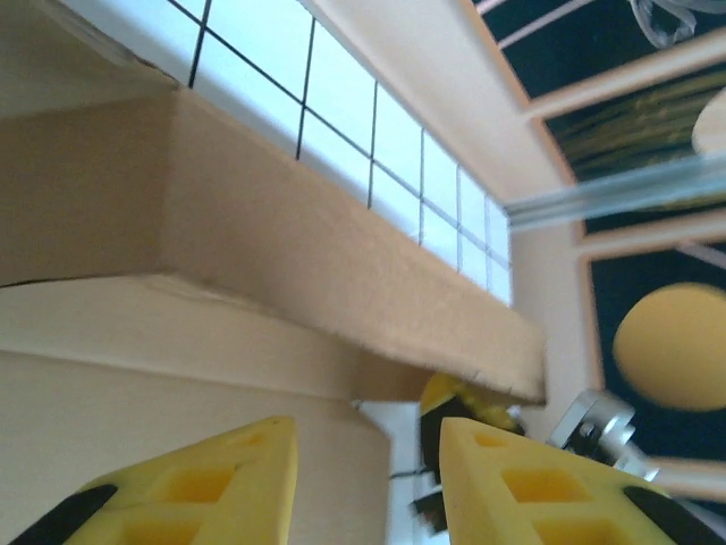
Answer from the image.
Euclidean distance, fingertips → the white tile seen at <268, 31>? [inches] Number only. Answer: 14
